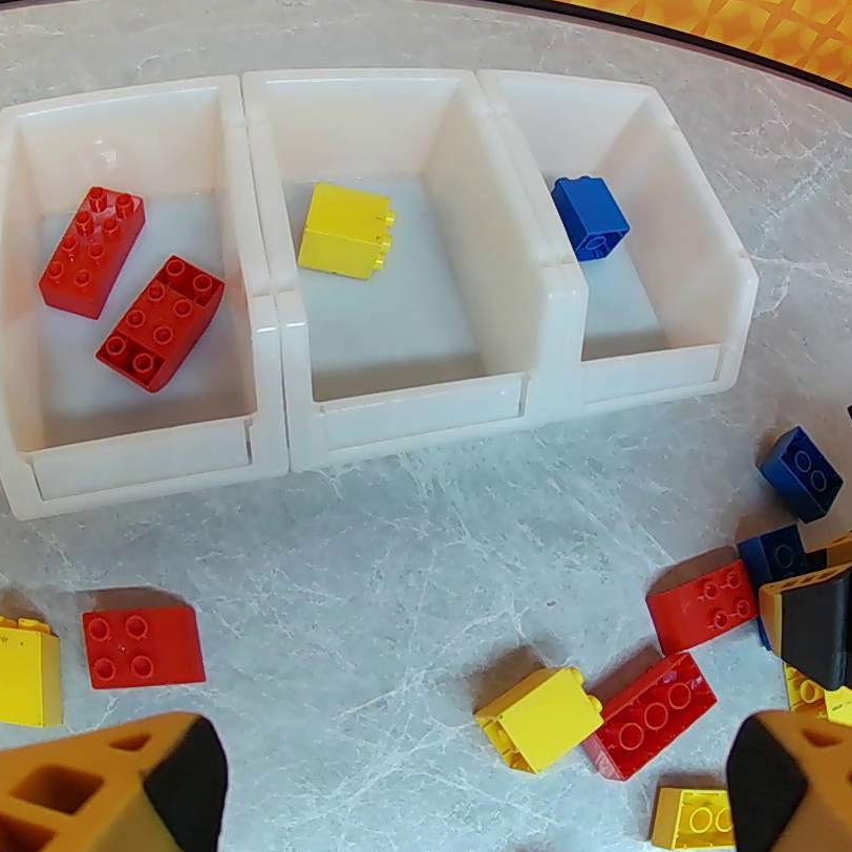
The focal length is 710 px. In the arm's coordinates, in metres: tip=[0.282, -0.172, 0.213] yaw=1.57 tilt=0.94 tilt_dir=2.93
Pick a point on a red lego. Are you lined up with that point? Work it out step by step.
Red lego: at (669, 697)
Going straight down, the gripper lands at: (290, 708)
Error right in the image ≈ 0.168 m
Error up in the image ≈ 0.000 m
Image right, in the arm's axes = (cos(yaw), sin(yaw)) = (cos(1.57), sin(1.57)) = (0.001, 1.000)
Image up, in the arm's axes = (-sin(yaw), cos(yaw)) = (-1.000, 0.001)
Move = error right * image right + error up * image up = 0.168 * (0.001, 1.000) + 0.000 * (-1.000, 0.001) = (0.000, 0.168) m
Target = tip + move = (0.282, -0.172) + (0.000, 0.168) = (0.282, -0.004) m
Distance to move = sqrt(0.000^2 + 0.168^2) = 0.168 m
Lined up (within 0.02 m)? 0.168 >= 0.02, so no
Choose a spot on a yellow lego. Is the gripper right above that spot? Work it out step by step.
Yellow lego: at (17, 656)
Going straight down, the gripper lands at: (290, 708)
Error right in the image ≈ -0.113 m
Error up in the image ≈ 0.007 m
Image right, in the arm's axes = (cos(yaw), sin(yaw)) = (cos(1.57), sin(1.57)) = (0.001, 1.000)
Image up, in the arm's axes = (-sin(yaw), cos(yaw)) = (-1.000, 0.001)
Move = error right * image right + error up * image up = -0.113 * (0.001, 1.000) + 0.007 * (-1.000, 0.001) = (-0.007, -0.113) m
Target = tip + move = (0.282, -0.172) + (-0.007, -0.113) = (0.275, -0.285) m
Distance to move = sqrt((-0.007)^2 + (-0.113)^2) = 0.113 m
Lined up (within 0.02 m)? 0.113 >= 0.02, so no
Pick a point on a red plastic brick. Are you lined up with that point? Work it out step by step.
Red plastic brick: at (82, 271)
Going straight down, the gripper lands at: (290, 708)
Error right in the image ≈ -0.116 m
Error up in the image ≈ 0.183 m
Image right, in the arm's axes = (cos(yaw), sin(yaw)) = (cos(1.57), sin(1.57)) = (0.001, 1.000)
Image up, in the arm's axes = (-sin(yaw), cos(yaw)) = (-1.000, 0.001)
Move = error right * image right + error up * image up = -0.116 * (0.001, 1.000) + 0.183 * (-1.000, 0.001) = (-0.183, -0.116) m
Target = tip + move = (0.282, -0.172) + (-0.183, -0.116) = (0.099, -0.288) m
Distance to move = sqrt((-0.183)^2 + (-0.116)^2) = 0.217 m
Lined up (within 0.02 m)? 0.217 >= 0.02, so no
